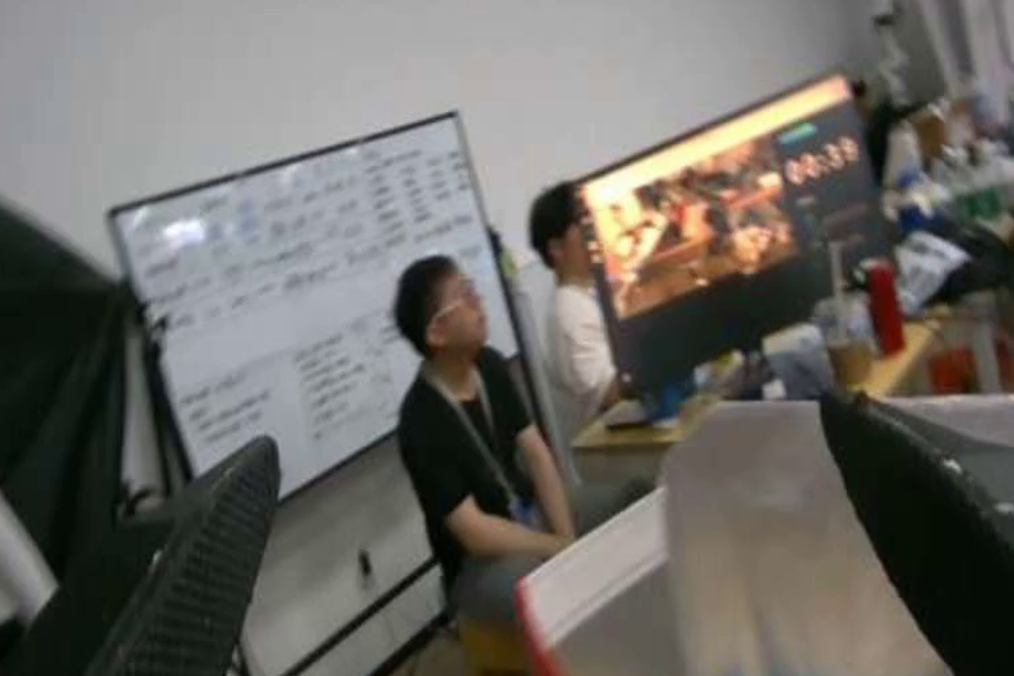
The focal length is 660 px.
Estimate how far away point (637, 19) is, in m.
3.805
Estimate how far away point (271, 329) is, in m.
2.366
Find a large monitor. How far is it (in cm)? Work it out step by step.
Position in the image: (708, 227)
Edge pixels: (599, 290), (873, 177)
Size in the image = sqrt((873 - 599)**2 + (290 - 177)**2) = 296 px
Real size ~ 59.5 cm
Depth = focal length * real size / size in the image = 660 * 59.5 / 296 = 132.7 cm
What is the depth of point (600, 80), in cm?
360.1
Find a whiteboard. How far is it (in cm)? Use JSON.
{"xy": [263, 271], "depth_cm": 236.8}
